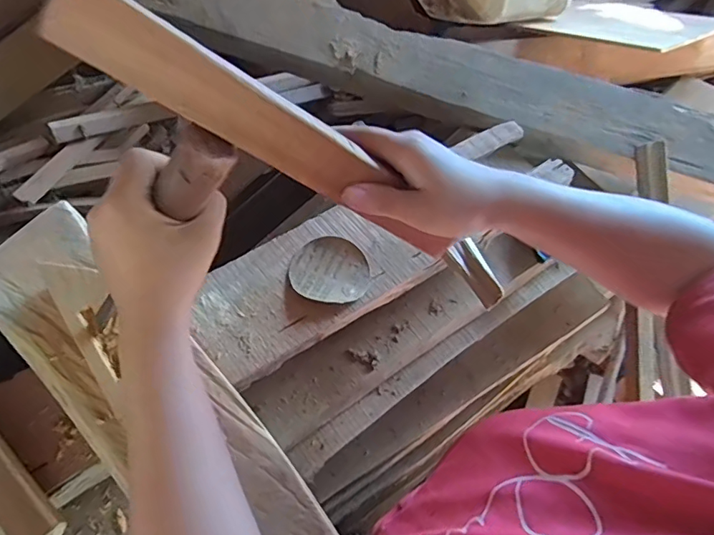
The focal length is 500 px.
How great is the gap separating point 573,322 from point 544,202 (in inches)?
26.31

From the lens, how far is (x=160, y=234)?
29.8 centimetres

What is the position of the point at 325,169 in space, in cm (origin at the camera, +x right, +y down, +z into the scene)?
(-2.0, -6.1, 31.1)

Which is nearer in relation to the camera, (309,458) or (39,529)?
(39,529)

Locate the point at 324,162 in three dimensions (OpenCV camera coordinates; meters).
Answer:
(-0.021, -0.064, 0.308)

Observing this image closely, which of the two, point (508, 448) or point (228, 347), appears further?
point (228, 347)

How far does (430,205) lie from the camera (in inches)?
13.08

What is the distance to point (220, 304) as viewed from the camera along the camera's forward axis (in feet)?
1.927

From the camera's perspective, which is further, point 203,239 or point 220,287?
point 220,287

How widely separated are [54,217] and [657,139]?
2.952 feet

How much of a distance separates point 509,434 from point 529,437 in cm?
1.6

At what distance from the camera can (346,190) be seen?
0.322 m

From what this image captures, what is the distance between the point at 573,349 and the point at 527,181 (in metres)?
0.813

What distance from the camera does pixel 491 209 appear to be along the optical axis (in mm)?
343

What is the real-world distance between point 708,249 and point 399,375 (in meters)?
0.418

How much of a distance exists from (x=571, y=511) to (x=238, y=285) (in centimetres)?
43.9

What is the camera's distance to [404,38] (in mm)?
854

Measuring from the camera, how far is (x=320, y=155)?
0.305 m

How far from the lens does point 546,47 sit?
1.130 meters

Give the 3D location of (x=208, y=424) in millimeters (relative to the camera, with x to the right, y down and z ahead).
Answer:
(-94, 99, 311)

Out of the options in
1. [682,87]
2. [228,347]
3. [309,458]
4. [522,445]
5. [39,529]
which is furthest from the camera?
[682,87]

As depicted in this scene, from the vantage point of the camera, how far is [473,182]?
0.338 metres

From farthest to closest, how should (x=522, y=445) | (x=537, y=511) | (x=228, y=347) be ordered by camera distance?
(x=228, y=347) → (x=522, y=445) → (x=537, y=511)
